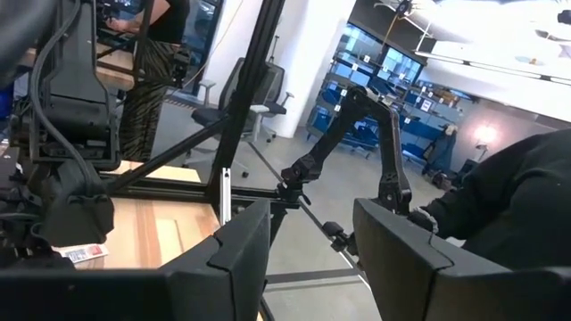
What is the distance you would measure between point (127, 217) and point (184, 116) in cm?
338.9

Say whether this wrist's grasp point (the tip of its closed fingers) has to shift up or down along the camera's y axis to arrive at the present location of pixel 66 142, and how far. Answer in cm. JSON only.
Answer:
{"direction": "up", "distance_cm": 4.0}

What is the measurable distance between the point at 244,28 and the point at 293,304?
3657 mm

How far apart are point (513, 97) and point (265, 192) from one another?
511.9cm

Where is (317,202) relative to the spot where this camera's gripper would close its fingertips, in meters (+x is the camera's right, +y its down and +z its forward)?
(0.303, 0.398, 2.934)

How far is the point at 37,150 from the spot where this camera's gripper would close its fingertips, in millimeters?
307

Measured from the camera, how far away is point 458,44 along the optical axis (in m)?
4.811

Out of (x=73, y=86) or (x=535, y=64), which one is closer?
(x=73, y=86)

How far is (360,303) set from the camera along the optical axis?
190.1cm

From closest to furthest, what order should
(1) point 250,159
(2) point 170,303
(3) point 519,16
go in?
(2) point 170,303 < (1) point 250,159 < (3) point 519,16

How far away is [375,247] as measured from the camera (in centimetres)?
8.6

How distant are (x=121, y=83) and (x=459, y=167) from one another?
510.6cm

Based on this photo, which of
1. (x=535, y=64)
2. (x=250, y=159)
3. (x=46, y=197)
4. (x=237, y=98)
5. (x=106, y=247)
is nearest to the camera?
(x=46, y=197)

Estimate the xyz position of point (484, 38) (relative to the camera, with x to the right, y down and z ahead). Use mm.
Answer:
(3157, -1998, 4586)

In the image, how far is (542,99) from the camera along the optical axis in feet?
13.693

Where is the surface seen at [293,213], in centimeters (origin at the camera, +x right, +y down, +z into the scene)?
(6.2, 47.3, 271.9)

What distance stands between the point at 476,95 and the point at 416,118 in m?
0.984

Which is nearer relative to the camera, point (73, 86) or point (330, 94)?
point (73, 86)

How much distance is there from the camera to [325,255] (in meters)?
2.260

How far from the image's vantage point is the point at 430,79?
5.137 meters

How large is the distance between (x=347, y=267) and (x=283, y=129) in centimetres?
280.2

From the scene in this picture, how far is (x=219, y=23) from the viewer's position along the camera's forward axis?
3931 mm

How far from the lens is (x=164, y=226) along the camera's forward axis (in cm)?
60.0

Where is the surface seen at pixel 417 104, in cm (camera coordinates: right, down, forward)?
(236.3, -106.4, 524.0)

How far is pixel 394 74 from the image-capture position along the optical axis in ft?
16.968

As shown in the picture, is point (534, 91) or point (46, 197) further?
point (534, 91)

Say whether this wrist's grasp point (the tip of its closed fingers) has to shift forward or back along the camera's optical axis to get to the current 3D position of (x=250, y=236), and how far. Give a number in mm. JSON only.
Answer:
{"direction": "back", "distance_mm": 36}
